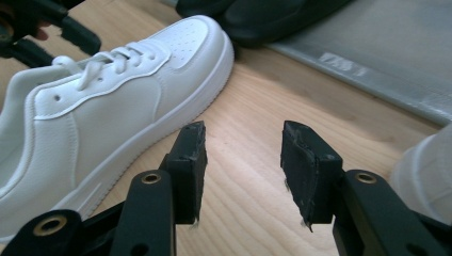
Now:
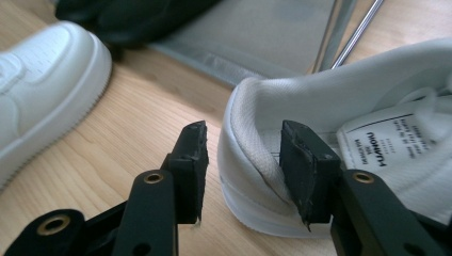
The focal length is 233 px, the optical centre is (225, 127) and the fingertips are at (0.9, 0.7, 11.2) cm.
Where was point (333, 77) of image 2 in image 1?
out of view
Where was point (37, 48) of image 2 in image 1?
[179, 37]
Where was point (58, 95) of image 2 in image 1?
[192, 84]
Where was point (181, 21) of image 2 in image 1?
[310, 23]
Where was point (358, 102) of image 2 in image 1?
out of view
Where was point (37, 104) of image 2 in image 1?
[176, 90]
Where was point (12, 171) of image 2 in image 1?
[136, 155]
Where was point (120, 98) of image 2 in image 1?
[242, 95]
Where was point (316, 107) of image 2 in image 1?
out of view
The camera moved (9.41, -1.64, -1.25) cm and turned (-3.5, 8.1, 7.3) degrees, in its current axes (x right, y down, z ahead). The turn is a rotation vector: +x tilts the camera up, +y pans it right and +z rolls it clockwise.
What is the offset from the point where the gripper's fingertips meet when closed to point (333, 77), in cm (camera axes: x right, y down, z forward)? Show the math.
Match in image 1: out of view, so can't triangulate
Depth: about 14.0 cm
Right of the camera = (x - centre x) * depth / focal length = (333 - 225) * 14.0 / 233 = 6.5 cm
Down from the camera = (y - centre y) * depth / focal length = (77 - 127) * 14.0 / 233 = -3.0 cm
From the fingertips = (right, down, depth) - fingertips = (6.5, -3.0, 14.0) - (0.9, 0.7, 11.2) = (5.6, -3.7, 2.8) cm
Between the fingers? no
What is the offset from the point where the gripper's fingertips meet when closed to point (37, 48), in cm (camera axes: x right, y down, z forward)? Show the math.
Match in image 1: (179, 37)
Lens distortion: small
Without the rotation = (179, 37) rotated by (3.5, -8.1, -7.3) degrees = (129, 25)
Shift in x = 129 - 37 = 92 px
Pixels from centre = 129 - 225 = -96 px
Depth = (focal length * move right - pixels from centre * move ahead) / shift = (233 * 9.41 - (-96) * (-1.25)) / 92 = (2192.53 - 120) / 92 = 2072.53 / 92 = 22.5 cm
Right of the camera: about -18.4 cm
Down from the camera: about -7.7 cm
From the fingertips = (right, down, depth) - fingertips = (-18.4, -7.7, 22.5) - (0.9, 0.7, 11.2) = (-19.3, -8.4, 11.3) cm
Between the fingers? no
